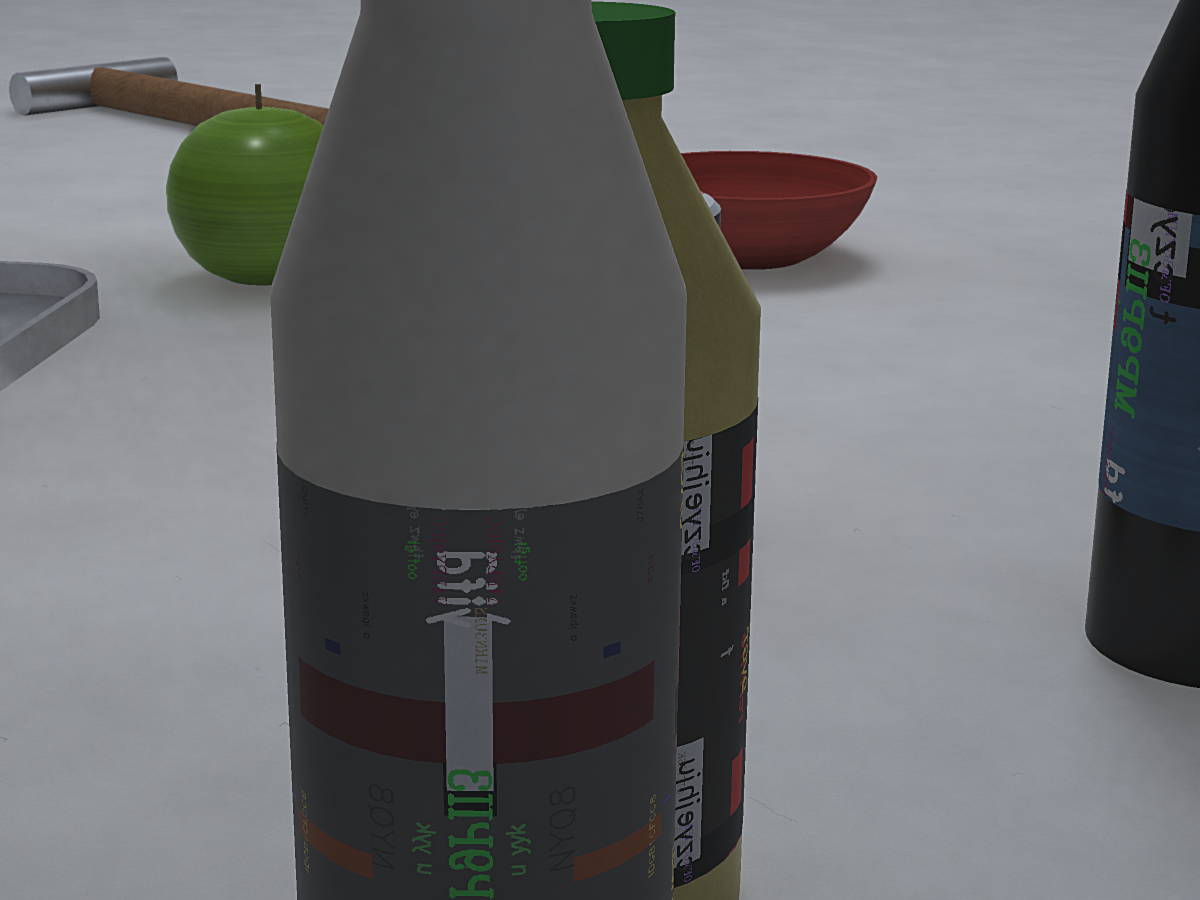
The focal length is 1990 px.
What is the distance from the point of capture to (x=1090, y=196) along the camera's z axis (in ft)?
3.442

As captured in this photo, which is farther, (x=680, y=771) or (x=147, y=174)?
(x=147, y=174)

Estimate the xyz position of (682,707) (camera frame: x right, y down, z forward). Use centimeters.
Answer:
(1.5, 4.6, 35.4)

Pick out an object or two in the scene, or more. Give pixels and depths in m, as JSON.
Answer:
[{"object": "bowl", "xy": [781, 220], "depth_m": 0.852}]

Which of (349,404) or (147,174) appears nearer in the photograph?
(349,404)

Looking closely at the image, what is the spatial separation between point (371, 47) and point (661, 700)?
0.338 feet

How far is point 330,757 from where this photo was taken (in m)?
0.288

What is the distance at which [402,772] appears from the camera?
0.281 m

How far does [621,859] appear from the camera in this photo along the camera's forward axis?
0.964 feet

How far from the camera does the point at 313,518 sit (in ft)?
0.911

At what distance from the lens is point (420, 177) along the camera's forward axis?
261 millimetres

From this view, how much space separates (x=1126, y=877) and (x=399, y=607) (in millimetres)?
194

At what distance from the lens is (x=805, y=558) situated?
22.06 inches

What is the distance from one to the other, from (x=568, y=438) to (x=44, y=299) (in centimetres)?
59.4

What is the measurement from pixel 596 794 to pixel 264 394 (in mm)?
438

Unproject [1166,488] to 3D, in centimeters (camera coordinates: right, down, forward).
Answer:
(13.5, 0.9, 47.3)

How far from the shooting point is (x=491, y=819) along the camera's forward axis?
0.925 feet

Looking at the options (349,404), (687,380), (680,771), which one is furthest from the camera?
(680,771)
